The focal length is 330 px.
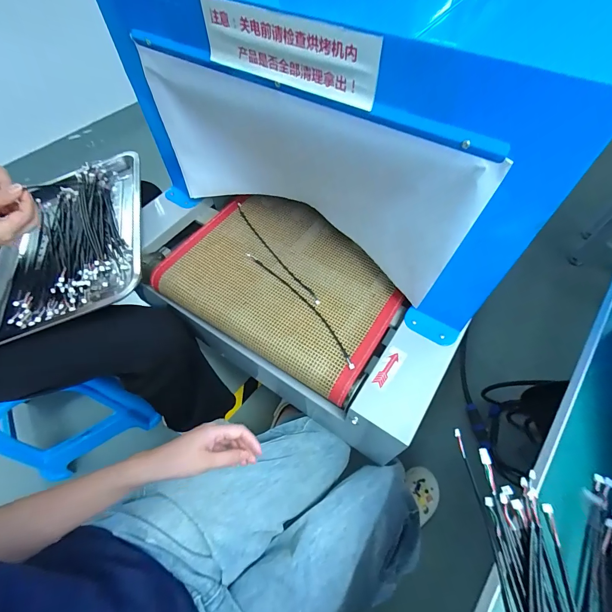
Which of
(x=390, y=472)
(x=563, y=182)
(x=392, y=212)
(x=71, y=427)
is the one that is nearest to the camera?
(x=563, y=182)

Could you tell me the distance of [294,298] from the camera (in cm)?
55.4

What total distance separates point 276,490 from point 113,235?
525 millimetres

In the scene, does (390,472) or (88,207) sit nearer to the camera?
(390,472)

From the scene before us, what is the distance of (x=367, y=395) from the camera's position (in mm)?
452

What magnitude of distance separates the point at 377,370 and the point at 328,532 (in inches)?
9.29

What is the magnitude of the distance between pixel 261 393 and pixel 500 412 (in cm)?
71.6

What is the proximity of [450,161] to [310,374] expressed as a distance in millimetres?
327

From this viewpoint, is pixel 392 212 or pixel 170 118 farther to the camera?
pixel 170 118

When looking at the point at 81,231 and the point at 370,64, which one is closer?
the point at 370,64

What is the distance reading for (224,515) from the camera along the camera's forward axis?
18.03 inches

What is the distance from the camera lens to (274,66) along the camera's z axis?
0.363 metres

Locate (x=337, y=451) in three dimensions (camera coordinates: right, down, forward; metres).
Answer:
(0.054, 0.251, 0.574)

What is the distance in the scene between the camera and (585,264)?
0.935 metres

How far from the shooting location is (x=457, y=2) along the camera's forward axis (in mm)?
452

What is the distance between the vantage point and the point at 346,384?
469 millimetres

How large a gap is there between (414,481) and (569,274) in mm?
728

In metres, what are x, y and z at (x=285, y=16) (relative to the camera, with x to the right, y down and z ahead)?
(-0.020, -0.281, 0.324)

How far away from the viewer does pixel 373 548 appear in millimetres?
468

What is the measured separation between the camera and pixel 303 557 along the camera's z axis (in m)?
0.432

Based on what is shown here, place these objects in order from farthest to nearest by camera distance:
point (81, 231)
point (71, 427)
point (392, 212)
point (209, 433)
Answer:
point (71, 427) > point (81, 231) > point (392, 212) > point (209, 433)

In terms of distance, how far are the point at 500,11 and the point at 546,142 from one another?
470mm

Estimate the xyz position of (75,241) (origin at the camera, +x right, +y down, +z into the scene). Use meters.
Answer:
(-0.430, -0.120, 0.625)
